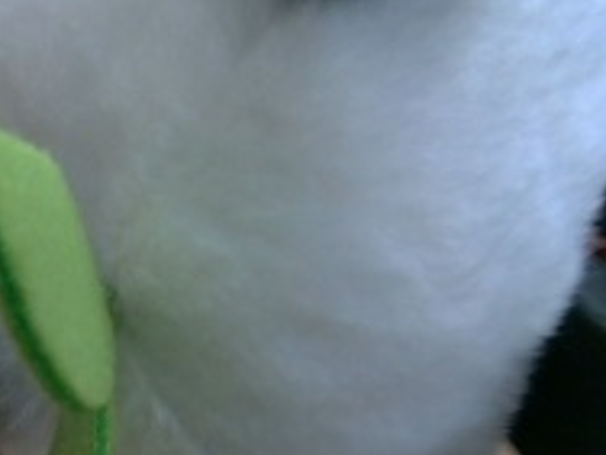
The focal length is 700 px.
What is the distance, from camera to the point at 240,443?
0.073 m

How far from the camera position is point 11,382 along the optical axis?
0.080 m

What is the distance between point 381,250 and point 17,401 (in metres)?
0.048

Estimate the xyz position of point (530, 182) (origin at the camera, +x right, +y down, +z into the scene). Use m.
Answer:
(0.021, -0.004, 0.071)

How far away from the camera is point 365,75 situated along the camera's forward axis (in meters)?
0.067

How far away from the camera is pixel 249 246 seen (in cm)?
6.8

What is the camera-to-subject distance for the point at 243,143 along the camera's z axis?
0.227 ft

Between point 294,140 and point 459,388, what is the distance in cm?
3.1

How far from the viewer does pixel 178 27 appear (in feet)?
0.232

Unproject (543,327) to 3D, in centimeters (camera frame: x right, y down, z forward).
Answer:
(2.5, 1.1, 8.0)

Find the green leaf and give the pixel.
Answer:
(27,262)

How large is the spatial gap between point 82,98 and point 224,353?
0.031 meters

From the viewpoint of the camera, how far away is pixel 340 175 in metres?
0.067

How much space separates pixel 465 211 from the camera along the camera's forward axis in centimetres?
6.9

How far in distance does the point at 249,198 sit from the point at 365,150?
0.012 m
